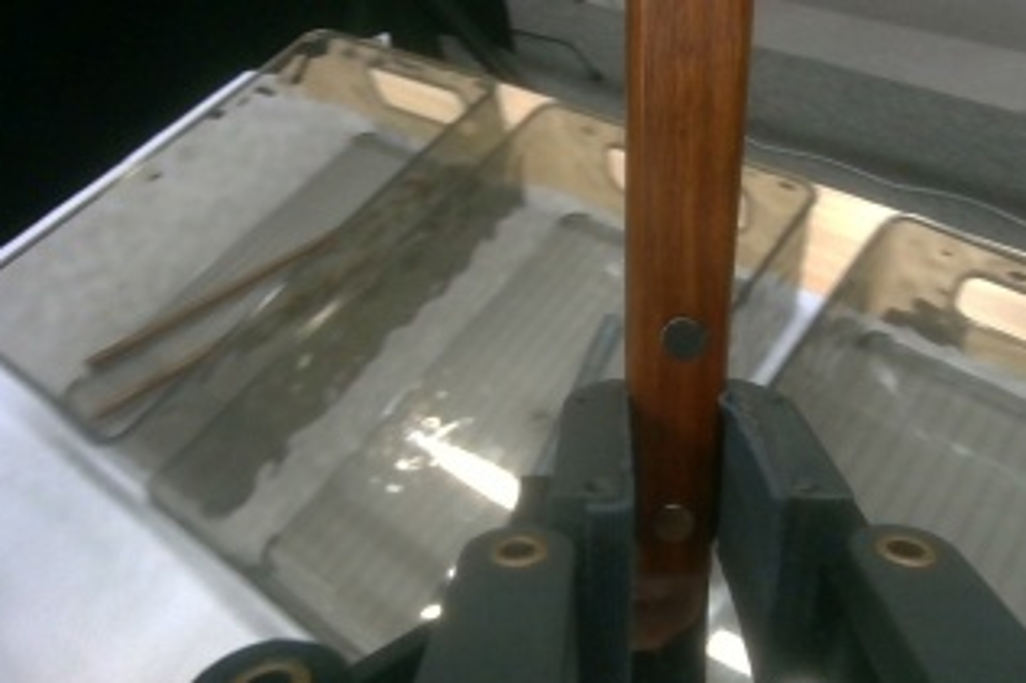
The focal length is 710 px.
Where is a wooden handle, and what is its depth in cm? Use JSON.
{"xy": [684, 33], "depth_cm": 7.6}
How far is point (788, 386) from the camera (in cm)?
27.1
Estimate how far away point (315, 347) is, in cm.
32.3
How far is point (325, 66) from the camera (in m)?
0.45
